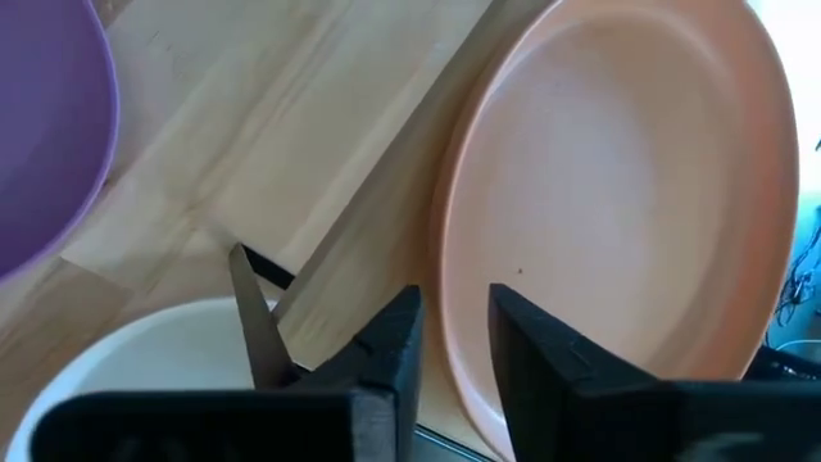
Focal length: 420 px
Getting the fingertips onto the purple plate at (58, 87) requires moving 17.7 cm left, 5.1 cm up and 10.6 cm forward.
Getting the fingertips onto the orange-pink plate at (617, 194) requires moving 7.0 cm right, 1.1 cm up and 6.6 cm forward.
